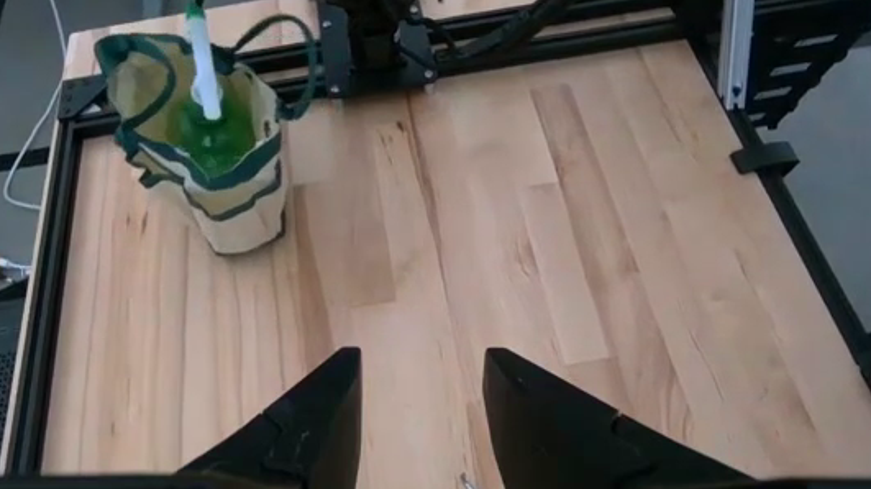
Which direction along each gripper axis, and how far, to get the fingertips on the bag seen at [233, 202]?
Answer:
left by 0.132 metres; down by 0.032 metres; forward by 0.341 metres
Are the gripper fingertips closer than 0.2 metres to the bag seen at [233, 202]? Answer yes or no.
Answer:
no
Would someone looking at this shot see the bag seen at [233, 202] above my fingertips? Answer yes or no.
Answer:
yes
